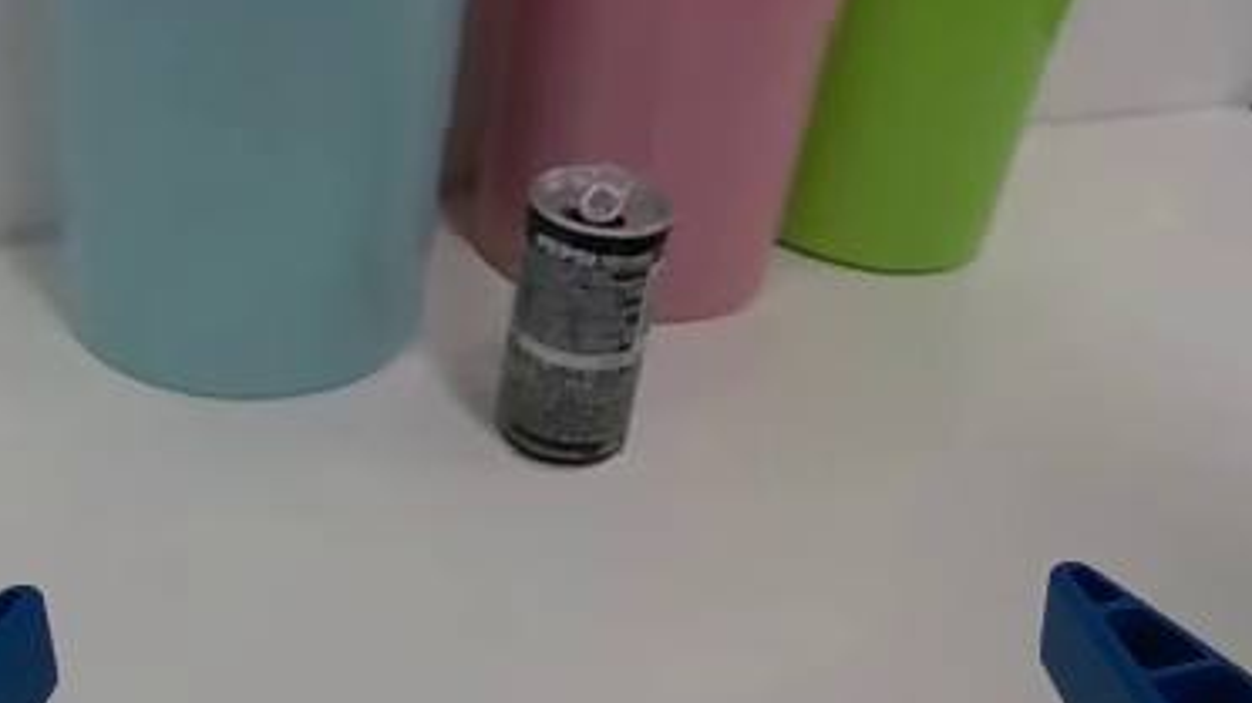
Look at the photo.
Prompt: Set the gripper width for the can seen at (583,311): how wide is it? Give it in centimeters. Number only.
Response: 4.9

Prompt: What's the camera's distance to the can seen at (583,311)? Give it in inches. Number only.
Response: 18.4

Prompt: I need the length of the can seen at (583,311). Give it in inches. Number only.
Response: 4.5

